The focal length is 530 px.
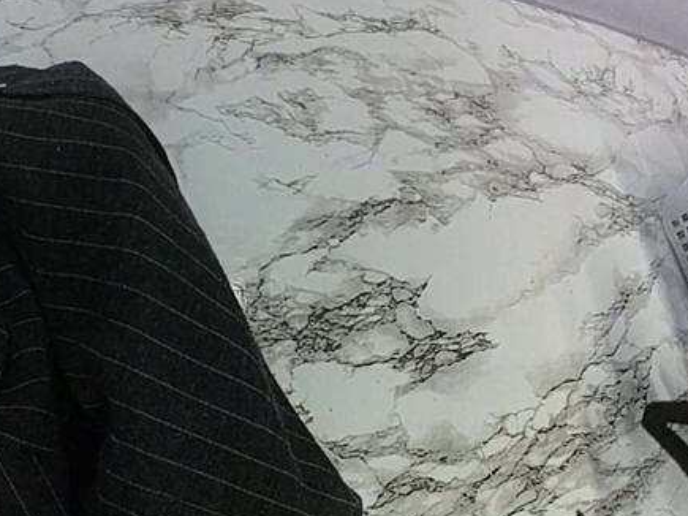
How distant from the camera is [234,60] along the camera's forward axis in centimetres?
33.0

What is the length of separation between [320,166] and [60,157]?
0.17 meters

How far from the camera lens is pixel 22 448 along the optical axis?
0.14 metres

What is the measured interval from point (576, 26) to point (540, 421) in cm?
40.4

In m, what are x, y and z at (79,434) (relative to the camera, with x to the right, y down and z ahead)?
(-0.091, 0.060, 0.161)

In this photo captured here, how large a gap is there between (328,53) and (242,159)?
111mm

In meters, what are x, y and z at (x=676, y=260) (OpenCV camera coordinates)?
(0.285, -0.001, 0.398)

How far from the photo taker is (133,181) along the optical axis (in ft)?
0.57

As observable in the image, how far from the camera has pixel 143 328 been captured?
162mm

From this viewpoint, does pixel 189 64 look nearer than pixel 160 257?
No

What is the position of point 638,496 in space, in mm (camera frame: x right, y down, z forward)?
(203, 161, 302)

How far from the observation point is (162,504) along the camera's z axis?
0.16 m

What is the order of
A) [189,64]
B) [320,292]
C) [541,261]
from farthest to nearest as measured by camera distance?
1. [541,261]
2. [189,64]
3. [320,292]

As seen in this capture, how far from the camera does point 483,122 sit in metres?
0.38

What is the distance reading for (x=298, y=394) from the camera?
26.4cm

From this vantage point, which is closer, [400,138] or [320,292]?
[320,292]

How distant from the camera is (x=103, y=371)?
0.15 m

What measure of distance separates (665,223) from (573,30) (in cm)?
21.8

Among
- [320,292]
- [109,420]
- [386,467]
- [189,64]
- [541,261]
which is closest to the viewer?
[109,420]

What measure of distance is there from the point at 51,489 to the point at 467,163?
1.022 feet

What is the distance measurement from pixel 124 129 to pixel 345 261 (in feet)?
0.50

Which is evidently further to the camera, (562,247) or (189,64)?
(562,247)

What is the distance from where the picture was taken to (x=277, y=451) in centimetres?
18.0
